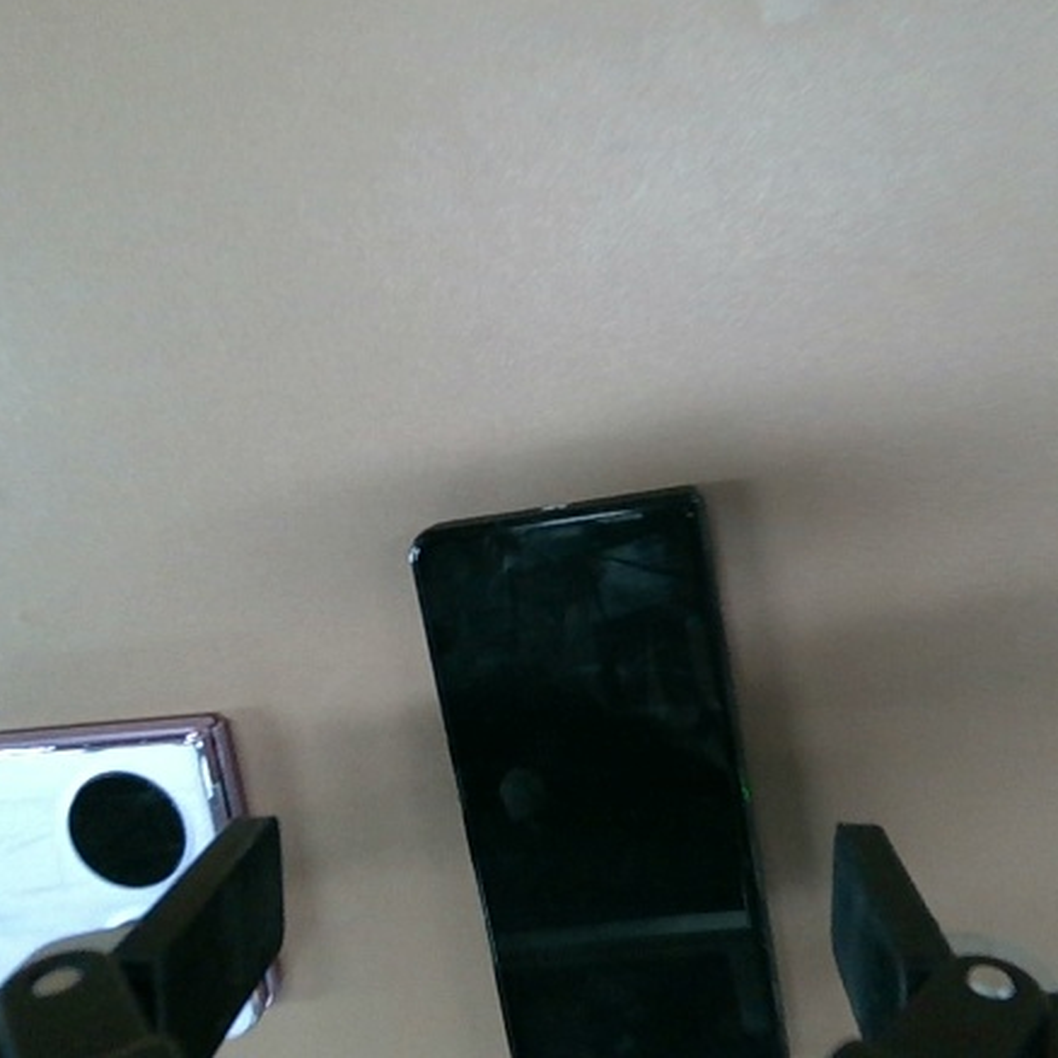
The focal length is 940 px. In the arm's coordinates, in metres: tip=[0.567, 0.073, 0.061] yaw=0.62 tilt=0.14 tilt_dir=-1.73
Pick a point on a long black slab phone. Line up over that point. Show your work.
Long black slab phone: pixel (600, 769)
Going straight down, the gripper lands at: (599, 709)
Error right in the picture ≈ 0.000 m
Error up in the picture ≈ -0.016 m
Picture right, in the arm's axes = (cos(yaw), sin(yaw)) = (cos(0.62), sin(0.62)) = (0.814, 0.581)
Picture up, in the arm's axes = (-sin(yaw), cos(yaw)) = (-0.581, 0.814)
Move = error right × picture right + error up × picture up = 0.000 × (0.814, 0.581) + (-0.016) × (-0.581, 0.814) = (0.009, -0.013) m
Target = tip + move = (0.567, 0.073) + (0.009, -0.013) = (0.576, 0.060) m
Distance to move = √(0.009² + (-0.013)²) = 0.016 m
Lined up before moving (within 0.02 m)? 0.016 < 0.02, so yes
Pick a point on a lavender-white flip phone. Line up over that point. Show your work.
Lavender-white flip phone: pixel (83, 853)
Going straight down, the gripper lands at: (599, 709)
Error right in the picture ≈ -0.135 m
Error up in the picture ≈ -0.045 m
Picture right, in the arm's axes = (cos(yaw), sin(yaw)) = (cos(0.62), sin(0.62)) = (0.814, 0.581)
Picture up, in the arm's axes = (-sin(yaw), cos(yaw)) = (-0.581, 0.814)
Move = error right × picture right + error up × picture up = -0.135 × (0.814, 0.581) + (-0.045) × (-0.581, 0.814) = (-0.084, -0.115) m
Target = tip + move = (0.567, 0.073) + (-0.084, -0.115) = (0.483, -0.042) m
Distance to move = √((-0.084)² + (-0.115)²) = 0.142 m
Lined up before moving (within 0.02 m)? 0.142 ≥ 0.02, so no
